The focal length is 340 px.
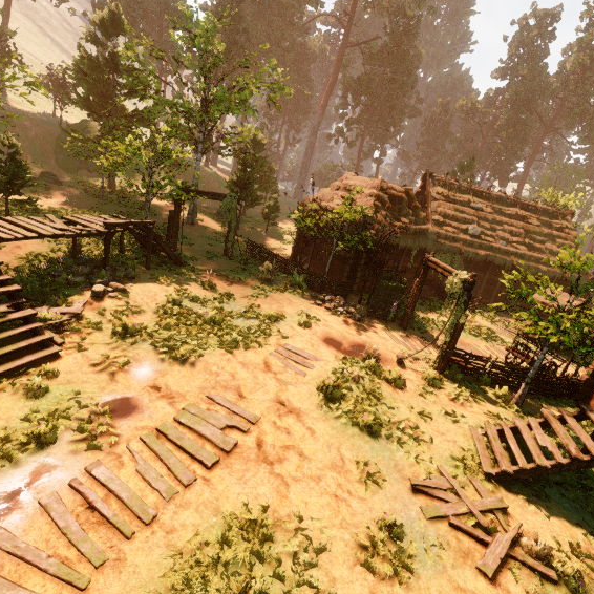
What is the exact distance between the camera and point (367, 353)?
36.9ft

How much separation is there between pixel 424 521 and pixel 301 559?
256 cm

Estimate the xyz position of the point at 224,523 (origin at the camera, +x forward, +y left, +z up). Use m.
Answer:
(5.44, 1.16, -3.62)

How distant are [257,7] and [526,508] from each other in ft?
207

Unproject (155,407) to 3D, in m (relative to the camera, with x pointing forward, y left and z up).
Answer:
(7.53, 3.11, -2.44)

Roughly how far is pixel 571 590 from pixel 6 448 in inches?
388

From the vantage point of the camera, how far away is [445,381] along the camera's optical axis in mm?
11741

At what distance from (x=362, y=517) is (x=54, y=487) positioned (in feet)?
17.1

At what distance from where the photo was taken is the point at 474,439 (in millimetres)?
8545

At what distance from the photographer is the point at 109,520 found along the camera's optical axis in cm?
513

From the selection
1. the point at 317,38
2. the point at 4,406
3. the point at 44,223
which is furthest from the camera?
the point at 317,38

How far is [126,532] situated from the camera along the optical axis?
16.4 feet

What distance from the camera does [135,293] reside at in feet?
38.4

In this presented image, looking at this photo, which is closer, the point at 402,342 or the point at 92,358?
the point at 92,358

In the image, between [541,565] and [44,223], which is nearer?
[541,565]

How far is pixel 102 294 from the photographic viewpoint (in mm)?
10725

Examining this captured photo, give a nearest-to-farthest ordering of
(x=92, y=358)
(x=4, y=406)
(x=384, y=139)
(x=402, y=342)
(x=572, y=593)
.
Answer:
1. (x=572, y=593)
2. (x=4, y=406)
3. (x=92, y=358)
4. (x=402, y=342)
5. (x=384, y=139)

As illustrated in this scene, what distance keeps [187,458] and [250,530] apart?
1.82 meters

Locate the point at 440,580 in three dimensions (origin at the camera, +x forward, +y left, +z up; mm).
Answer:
(5393, -2312, -4568)

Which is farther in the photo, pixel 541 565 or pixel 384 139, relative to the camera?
pixel 384 139

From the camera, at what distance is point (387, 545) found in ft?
18.9

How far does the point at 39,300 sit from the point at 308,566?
9.75 metres

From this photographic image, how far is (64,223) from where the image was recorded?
11862 millimetres
